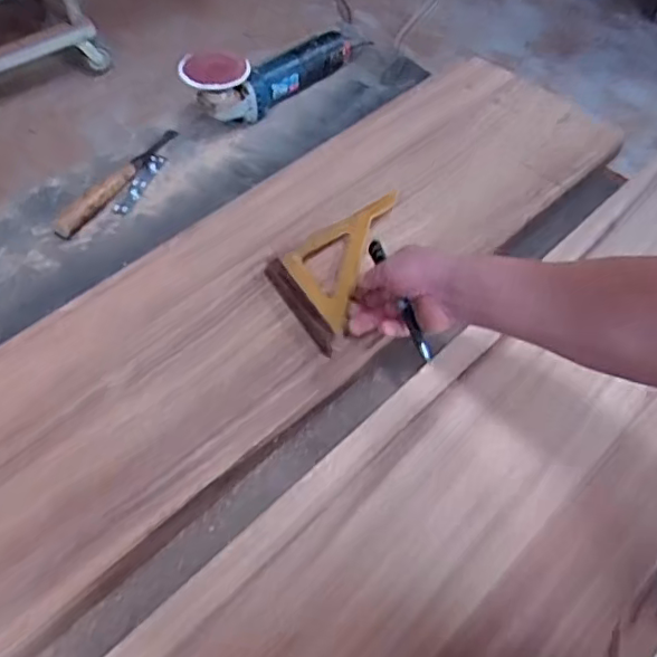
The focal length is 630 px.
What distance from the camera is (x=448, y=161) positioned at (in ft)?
2.71

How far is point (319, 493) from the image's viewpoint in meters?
0.57

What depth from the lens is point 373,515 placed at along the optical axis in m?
0.55

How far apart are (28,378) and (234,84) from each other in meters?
0.47

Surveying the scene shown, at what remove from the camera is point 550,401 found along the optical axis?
2.018 ft

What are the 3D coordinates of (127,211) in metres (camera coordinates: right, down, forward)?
(-0.268, -0.157, 0.844)

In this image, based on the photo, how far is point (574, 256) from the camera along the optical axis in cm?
72.3

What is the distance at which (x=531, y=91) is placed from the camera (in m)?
0.90

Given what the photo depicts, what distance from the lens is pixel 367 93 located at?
3.215 feet

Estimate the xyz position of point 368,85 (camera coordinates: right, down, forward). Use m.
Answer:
(0.063, -0.385, 0.988)

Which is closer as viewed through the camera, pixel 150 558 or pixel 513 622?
pixel 513 622

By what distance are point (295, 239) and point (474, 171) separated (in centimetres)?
26.0

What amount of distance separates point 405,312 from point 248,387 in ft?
0.56

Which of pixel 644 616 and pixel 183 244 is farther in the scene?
pixel 183 244

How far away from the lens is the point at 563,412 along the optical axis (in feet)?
2.00

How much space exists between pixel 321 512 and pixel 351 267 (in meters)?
0.29

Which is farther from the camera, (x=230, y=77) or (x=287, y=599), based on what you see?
(x=230, y=77)

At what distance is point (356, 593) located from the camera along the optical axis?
20.48 inches

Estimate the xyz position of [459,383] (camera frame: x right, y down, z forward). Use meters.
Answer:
(0.130, 0.054, 0.626)

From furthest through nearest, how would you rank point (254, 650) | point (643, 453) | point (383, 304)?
point (383, 304) > point (643, 453) > point (254, 650)

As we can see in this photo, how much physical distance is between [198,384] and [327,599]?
0.780 ft

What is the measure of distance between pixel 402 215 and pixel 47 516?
19.22 inches

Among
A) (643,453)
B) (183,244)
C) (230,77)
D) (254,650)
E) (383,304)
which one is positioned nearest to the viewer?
(254,650)
